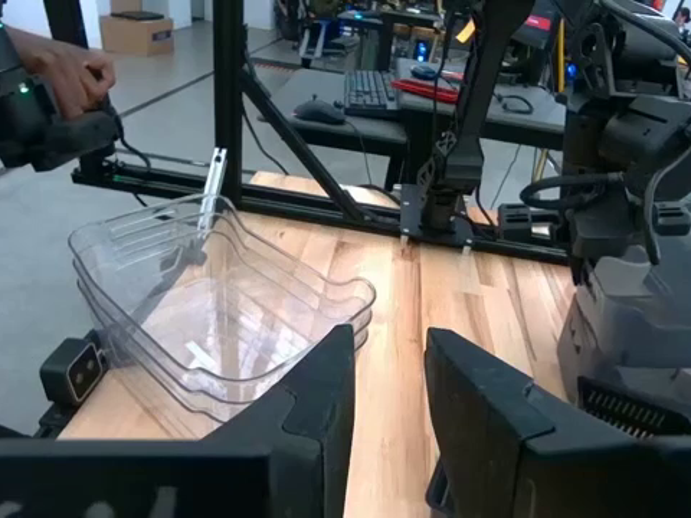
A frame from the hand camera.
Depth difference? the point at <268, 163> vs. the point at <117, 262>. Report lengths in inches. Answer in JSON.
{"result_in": 18.3}
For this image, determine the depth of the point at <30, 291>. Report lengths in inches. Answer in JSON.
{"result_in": 68.8}
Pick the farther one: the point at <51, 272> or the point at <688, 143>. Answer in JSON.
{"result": "point at <51, 272>"}
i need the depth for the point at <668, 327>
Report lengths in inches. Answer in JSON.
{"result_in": 17.2}
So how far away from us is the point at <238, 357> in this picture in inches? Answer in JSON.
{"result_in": 20.6}
